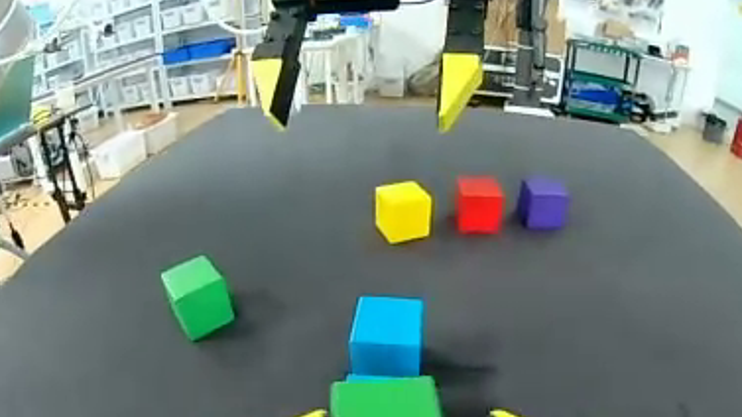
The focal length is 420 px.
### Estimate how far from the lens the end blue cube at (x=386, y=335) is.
6.8 inches

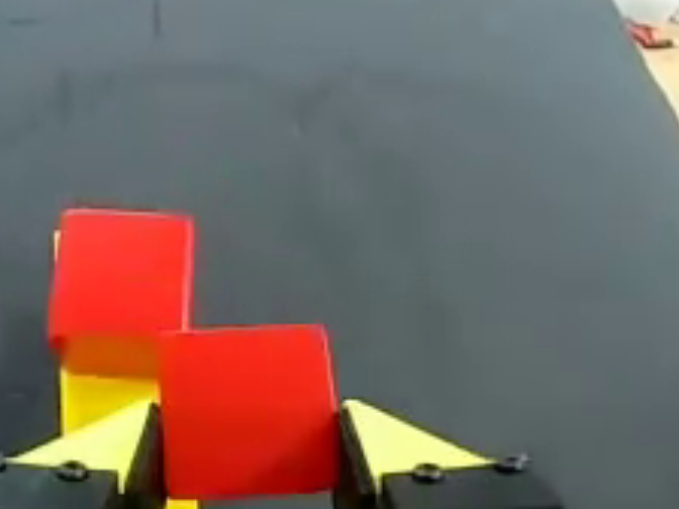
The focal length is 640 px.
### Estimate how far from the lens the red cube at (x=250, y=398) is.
4.2 inches

